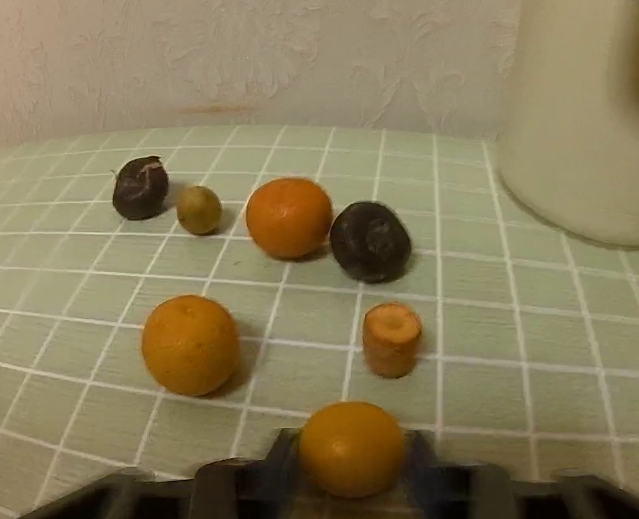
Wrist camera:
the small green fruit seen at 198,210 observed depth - 25.2 centimeters
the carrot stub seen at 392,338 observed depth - 17.8 centimeters
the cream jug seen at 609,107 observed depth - 20.1 centimeters
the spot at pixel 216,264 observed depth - 24.8 centimeters
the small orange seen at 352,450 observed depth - 11.9 centimeters
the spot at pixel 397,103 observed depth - 36.7 centimeters
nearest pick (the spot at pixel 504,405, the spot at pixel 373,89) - the spot at pixel 504,405
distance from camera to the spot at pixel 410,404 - 18.1 centimeters
